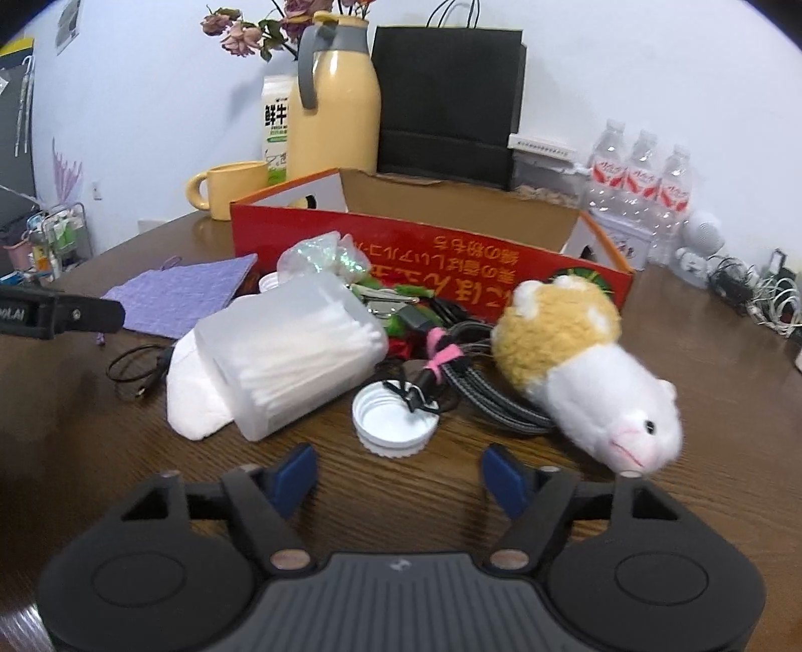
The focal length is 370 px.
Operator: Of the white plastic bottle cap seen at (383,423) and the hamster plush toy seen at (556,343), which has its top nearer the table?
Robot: The white plastic bottle cap
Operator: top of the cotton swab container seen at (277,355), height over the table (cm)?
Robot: 5.3cm
